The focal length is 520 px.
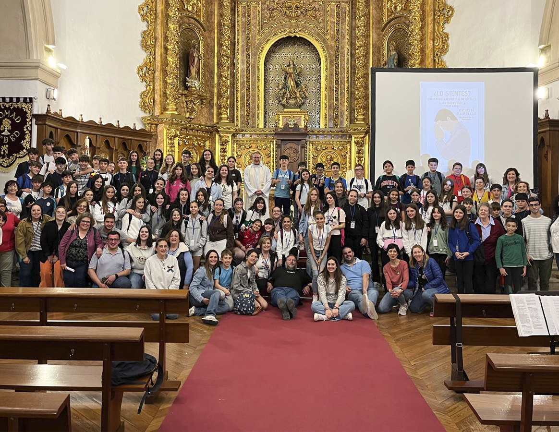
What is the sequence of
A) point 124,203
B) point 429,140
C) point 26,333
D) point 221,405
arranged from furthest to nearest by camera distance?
point 429,140
point 124,203
point 221,405
point 26,333

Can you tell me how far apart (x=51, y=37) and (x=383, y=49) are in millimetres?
8511

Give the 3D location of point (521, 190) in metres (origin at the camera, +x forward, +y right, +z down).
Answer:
(7.58, 3.56, -0.38)

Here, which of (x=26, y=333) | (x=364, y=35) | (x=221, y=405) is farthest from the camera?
(x=364, y=35)

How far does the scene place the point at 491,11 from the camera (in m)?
11.6

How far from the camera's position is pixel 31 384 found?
284 centimetres

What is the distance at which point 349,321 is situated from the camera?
6.32 m

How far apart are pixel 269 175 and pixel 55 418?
7014 mm

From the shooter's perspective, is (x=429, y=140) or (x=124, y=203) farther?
(x=429, y=140)

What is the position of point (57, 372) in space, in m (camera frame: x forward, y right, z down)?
(3.22, -1.38, 0.98)

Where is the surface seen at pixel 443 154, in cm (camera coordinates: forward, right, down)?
(968, 307, -115)

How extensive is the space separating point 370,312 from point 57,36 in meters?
8.79

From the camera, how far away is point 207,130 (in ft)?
47.6

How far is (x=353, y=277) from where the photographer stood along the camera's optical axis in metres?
6.96

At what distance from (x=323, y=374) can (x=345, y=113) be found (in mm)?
11388

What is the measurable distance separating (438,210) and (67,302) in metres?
5.06

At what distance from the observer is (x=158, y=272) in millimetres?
6496

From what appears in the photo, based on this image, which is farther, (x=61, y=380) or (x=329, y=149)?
(x=329, y=149)

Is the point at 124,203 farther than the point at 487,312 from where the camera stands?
Yes

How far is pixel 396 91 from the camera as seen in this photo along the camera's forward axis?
990cm

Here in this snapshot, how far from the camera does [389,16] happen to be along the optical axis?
14148 mm

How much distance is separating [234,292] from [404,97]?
17.8 ft

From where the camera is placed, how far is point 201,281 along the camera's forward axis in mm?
6707
